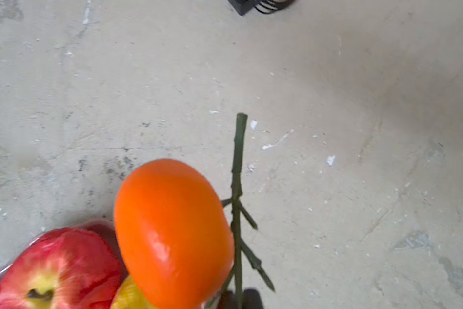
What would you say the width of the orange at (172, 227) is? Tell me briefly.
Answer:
For the orange at (172, 227), the width is 32 mm.
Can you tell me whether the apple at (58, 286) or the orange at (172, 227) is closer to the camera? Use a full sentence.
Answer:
Between the apple at (58, 286) and the orange at (172, 227), the one closer to the camera is the orange.
